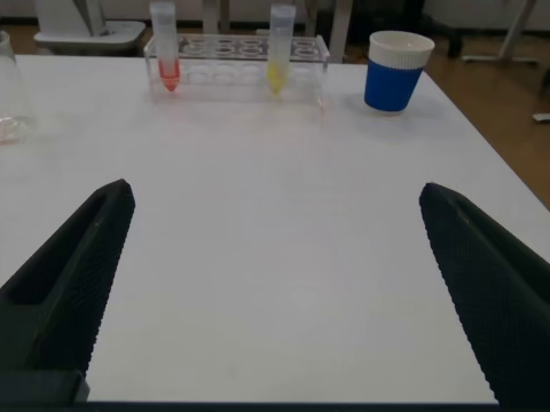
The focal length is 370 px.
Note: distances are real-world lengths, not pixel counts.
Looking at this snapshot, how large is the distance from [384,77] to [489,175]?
0.173 m

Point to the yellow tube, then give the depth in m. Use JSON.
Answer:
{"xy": [281, 52], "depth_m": 0.485}

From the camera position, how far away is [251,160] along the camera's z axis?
421mm

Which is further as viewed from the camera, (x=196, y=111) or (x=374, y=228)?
(x=196, y=111)

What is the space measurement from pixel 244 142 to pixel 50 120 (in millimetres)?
255

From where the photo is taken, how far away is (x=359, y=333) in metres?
0.269

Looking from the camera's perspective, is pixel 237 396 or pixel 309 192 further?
pixel 309 192

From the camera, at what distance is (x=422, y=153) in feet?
1.497

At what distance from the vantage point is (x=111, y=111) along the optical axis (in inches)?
19.24

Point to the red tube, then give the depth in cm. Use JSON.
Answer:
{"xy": [166, 57], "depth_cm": 47.6}

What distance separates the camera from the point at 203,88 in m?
0.520

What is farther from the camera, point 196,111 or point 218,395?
point 196,111

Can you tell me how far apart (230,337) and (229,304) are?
2.6 centimetres

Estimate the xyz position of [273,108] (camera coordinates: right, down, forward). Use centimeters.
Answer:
(-0.3, -13.6, 52.1)

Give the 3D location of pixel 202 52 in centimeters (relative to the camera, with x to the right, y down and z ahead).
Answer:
(-9.8, -20.7, 49.5)

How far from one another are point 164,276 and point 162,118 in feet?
0.859

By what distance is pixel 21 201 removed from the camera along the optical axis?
343mm

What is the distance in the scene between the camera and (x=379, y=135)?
0.483 metres

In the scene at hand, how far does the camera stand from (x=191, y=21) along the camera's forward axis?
3.275m
